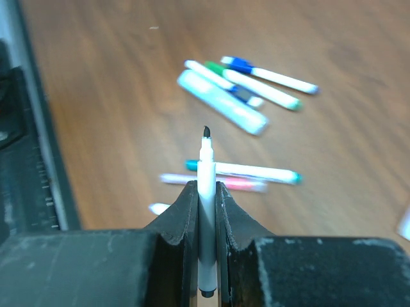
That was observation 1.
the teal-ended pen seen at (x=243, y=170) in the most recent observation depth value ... 11 inches
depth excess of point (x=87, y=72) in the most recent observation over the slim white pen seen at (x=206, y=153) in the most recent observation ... 10 inches
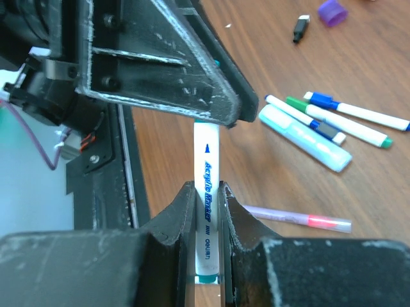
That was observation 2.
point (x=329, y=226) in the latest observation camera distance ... 10 inches
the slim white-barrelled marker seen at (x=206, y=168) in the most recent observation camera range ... 5 inches
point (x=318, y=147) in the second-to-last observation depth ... 10 inches
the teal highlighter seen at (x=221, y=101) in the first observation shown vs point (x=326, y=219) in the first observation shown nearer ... point (x=326, y=219) in the first observation shown
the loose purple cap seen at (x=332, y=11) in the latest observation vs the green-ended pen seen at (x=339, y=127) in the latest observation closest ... the green-ended pen
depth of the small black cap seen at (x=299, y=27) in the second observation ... 13 inches
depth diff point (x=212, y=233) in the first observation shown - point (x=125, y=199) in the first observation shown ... -8 inches
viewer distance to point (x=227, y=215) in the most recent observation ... 4 inches
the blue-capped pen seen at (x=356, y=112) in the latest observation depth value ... 11 inches
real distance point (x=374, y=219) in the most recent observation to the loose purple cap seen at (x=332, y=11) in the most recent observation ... 10 inches
